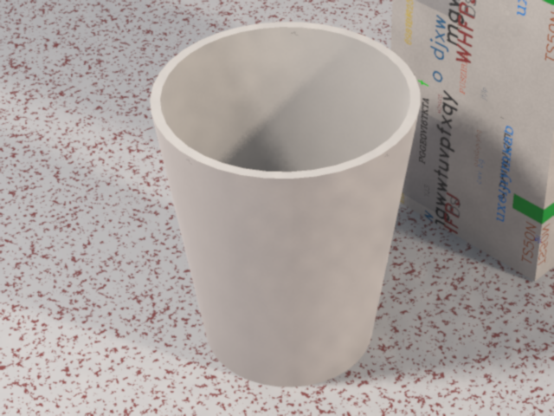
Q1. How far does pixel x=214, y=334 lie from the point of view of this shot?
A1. about 48.4 centimetres

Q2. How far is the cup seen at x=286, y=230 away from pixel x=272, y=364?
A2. about 6.4 centimetres

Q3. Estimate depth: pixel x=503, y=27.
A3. about 47.3 centimetres

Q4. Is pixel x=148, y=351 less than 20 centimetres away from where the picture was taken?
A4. no

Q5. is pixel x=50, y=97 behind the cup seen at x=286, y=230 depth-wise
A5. yes

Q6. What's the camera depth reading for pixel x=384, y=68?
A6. about 46.3 centimetres

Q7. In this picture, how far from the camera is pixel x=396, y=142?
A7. about 42.6 centimetres

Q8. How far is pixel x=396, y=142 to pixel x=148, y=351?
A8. about 12.5 centimetres

